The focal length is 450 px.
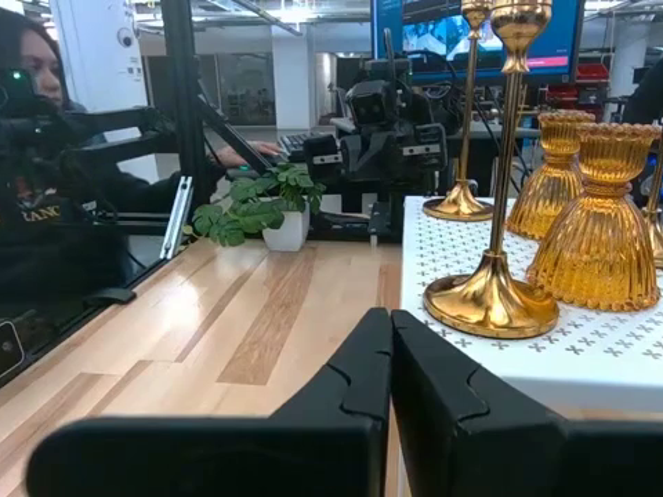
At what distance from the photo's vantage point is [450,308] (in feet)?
0.724

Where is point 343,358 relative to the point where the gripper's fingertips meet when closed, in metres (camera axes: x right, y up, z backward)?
(-0.013, 0.001, 0.033)

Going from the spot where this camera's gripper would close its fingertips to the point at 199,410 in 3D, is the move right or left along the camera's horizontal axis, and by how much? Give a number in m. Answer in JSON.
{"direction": "left", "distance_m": 0.121}

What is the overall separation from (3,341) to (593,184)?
1.545 feet

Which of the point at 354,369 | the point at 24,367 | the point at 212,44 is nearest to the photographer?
the point at 354,369

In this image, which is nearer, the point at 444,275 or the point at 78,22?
the point at 444,275

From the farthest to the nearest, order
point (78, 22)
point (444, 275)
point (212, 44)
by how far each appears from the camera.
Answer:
point (212, 44), point (78, 22), point (444, 275)

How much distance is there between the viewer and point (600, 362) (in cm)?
18.5

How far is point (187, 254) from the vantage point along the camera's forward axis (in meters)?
0.699

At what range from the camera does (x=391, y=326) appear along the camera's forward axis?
91 millimetres

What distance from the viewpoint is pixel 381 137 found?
53.4cm

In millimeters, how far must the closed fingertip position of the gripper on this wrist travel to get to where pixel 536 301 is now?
143

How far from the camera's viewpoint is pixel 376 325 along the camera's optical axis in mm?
92

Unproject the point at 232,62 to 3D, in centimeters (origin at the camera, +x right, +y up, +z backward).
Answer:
(-91.1, 172.0, -417.5)

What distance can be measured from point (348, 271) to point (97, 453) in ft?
1.963

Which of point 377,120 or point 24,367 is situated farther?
point 377,120

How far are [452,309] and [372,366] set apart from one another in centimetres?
15.7

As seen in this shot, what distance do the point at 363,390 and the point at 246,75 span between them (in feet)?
14.838

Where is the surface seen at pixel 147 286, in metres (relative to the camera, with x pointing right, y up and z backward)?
(-0.240, -0.050, -0.591)

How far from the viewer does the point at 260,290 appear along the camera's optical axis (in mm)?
577

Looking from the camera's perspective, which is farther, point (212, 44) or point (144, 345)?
point (212, 44)

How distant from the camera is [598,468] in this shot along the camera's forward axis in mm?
34

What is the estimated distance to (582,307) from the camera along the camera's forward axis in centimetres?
23.2

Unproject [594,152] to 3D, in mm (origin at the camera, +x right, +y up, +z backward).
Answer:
(141, 52, -234)

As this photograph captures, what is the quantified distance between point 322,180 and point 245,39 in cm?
404.1

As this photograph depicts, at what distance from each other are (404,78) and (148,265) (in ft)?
1.473

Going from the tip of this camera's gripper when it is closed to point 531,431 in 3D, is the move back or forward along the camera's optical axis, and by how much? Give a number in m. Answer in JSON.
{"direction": "back", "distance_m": 0.070}
